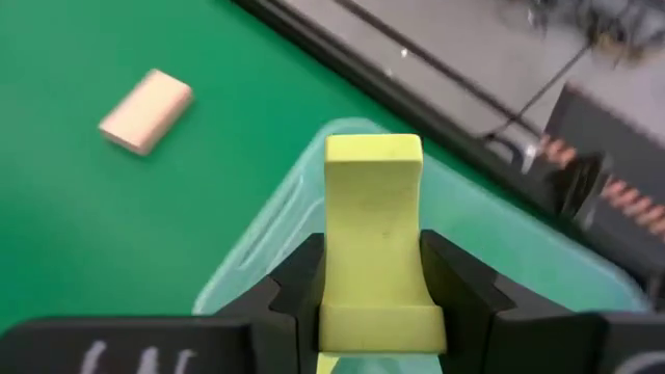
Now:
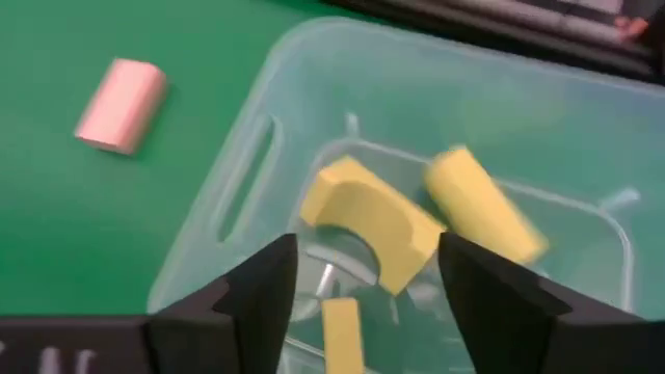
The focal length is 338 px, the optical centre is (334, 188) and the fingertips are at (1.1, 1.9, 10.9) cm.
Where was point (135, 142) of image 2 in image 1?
[152, 146]
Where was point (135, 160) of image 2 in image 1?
[146, 161]
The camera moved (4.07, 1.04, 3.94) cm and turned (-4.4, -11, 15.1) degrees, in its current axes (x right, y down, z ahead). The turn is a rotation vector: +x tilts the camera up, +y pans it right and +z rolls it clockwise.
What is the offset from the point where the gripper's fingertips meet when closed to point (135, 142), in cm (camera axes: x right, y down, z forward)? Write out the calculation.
In image 1: (152, 146)
Lens distortion: small
Corrected for the turn = (152, 146) rotated by (4.4, 11, -15.1) degrees = (220, 161)
Shift in x = 220 - 135 = 85 px
Pixels from centre = 220 - 334 = -114 px
Depth = (focal length · move right - pixels from centre · move ahead) / shift = (338 · 4.07 - (-114) · 3.94) / 85 = (1375.66 - (-449.16)) / 85 = 1824.82 / 85 = 21.5 cm
Right of the camera ≈ -12.8 cm
Down from the camera ≈ -3.0 cm
From the fingertips = (right, down, depth) - fingertips = (-12.8, -3.0, 21.5) - (1.1, 1.9, 10.9) = (-13.9, -4.9, 10.6) cm
Between the fingers? no
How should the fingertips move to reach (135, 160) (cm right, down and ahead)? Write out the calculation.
In image 1: (146, 161)
Lens distortion: small
Corrected for the turn = (146, 161) rotated by (4.4, 11, -15.1) degrees = (219, 176)
Shift in x = 219 - 135 = 84 px
Pixels from centre = 219 - 334 = -115 px
Depth = (focal length · move right - pixels from centre · move ahead) / shift = (338 · 4.07 - (-115) · 3.94) / 84 = (1375.66 - (-453.1)) / 84 = 1828.76 / 84 = 21.8 cm
Right of the camera = (x - centre x) · depth / focal length = (135 - 334) · 21.8 / 338 = -12.8 cm
Down from the camera = (y - centre y) · depth / focal length = (160 - 188) · 21.8 / 338 = -1.8 cm
From the fingertips = (right, down, depth) - fingertips = (-12.8, -1.8, 21.8) - (1.1, 1.9, 10.9) = (-13.9, -3.7, 10.9) cm
Between the fingers? no
